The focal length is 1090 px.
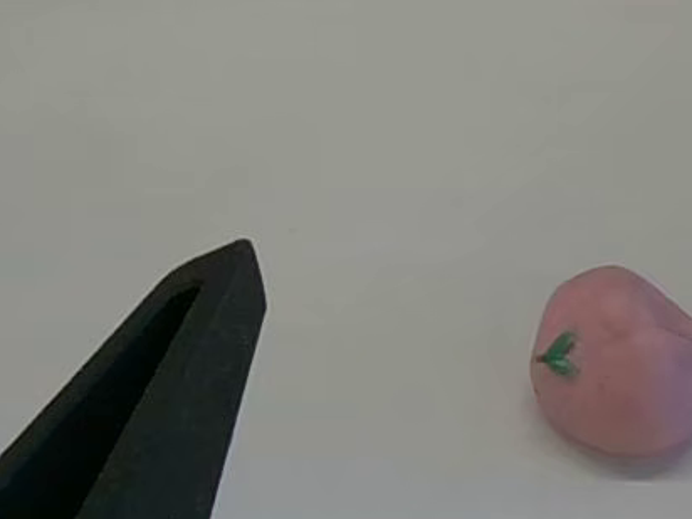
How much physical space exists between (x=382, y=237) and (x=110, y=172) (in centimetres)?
14.1

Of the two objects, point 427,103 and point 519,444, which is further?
point 427,103

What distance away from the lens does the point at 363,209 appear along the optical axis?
46.0 cm

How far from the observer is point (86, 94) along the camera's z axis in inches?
22.85

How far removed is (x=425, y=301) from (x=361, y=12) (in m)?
0.263

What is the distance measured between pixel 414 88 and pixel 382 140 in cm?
5.1

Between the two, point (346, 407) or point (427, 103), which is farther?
point (427, 103)

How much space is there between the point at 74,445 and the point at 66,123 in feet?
1.575

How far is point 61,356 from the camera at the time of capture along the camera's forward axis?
41.3cm

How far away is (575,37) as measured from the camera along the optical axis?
562 millimetres

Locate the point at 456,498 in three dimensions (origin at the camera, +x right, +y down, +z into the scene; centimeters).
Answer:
(3.4, 7.2, 32.5)

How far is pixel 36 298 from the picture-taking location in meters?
0.445

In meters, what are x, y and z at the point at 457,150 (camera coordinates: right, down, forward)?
(0.051, -0.049, 0.486)

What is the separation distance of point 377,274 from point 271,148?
0.115 meters

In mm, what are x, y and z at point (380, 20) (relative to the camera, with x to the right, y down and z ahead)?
(22, -130, 607)

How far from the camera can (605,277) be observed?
0.322 m

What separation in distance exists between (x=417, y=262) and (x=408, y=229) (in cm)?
2.4

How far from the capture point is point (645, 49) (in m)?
0.541

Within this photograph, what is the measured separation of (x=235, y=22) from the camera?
630 mm

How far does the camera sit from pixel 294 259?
17.26 inches

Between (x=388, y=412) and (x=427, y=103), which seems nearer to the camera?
(x=388, y=412)
